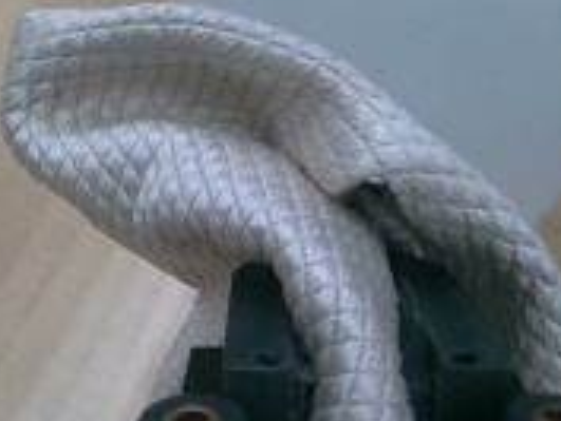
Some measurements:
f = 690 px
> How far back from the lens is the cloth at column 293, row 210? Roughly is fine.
9 centimetres
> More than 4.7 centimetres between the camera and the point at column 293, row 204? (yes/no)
yes
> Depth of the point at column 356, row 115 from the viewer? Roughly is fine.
9 centimetres
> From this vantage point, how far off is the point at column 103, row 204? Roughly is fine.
11 centimetres
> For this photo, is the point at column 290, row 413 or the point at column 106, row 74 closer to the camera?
the point at column 290, row 413
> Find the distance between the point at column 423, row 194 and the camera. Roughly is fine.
9 centimetres
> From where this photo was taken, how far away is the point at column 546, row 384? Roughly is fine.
9 centimetres
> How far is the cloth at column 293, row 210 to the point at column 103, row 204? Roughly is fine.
3 centimetres
